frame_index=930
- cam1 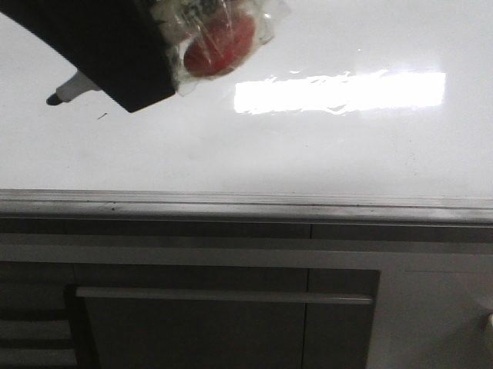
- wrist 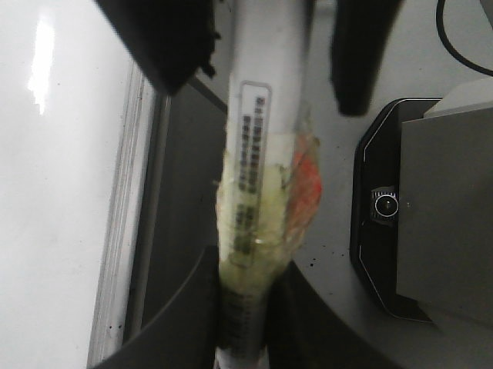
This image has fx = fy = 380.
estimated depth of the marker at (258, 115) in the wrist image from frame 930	0.07 metres
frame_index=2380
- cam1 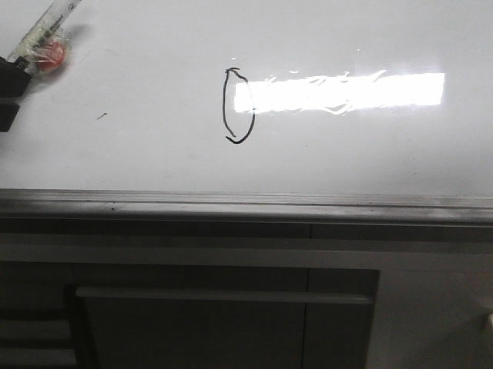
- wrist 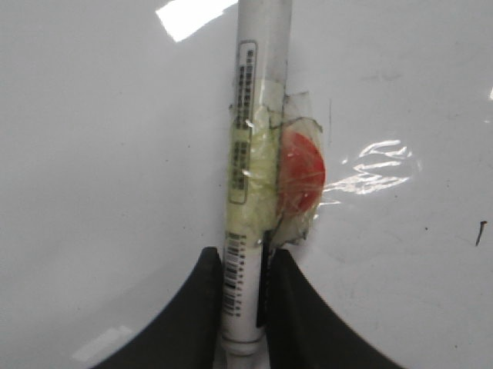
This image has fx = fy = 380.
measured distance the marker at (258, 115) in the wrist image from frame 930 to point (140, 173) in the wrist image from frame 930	0.20 metres
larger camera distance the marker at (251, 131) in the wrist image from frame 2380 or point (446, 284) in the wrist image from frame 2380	point (446, 284) in the wrist image from frame 2380
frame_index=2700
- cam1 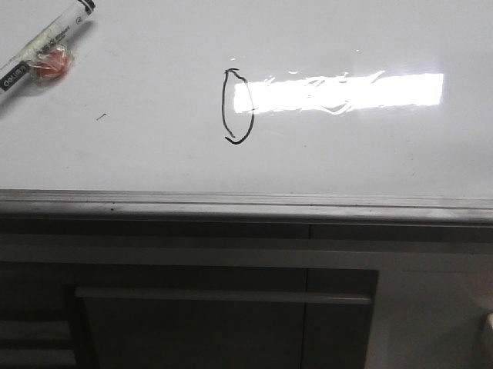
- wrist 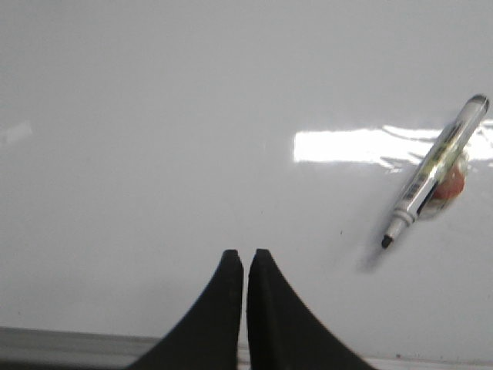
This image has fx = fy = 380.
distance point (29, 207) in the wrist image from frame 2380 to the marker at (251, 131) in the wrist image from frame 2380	0.08 metres
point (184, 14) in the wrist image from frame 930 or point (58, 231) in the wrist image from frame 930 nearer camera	point (184, 14) in the wrist image from frame 930
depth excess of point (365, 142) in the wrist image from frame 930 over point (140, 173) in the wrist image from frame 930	0.71 metres
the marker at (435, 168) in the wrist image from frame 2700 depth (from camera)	0.26 metres
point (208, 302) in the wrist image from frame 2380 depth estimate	0.08 metres
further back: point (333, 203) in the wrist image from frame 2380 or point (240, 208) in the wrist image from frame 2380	point (333, 203) in the wrist image from frame 2380
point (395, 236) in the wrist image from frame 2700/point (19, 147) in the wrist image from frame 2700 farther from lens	point (19, 147) in the wrist image from frame 2700
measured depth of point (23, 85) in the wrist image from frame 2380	0.13 metres
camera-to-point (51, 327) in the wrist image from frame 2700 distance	0.24 metres
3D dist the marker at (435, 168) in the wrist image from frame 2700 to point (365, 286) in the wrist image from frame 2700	0.09 metres
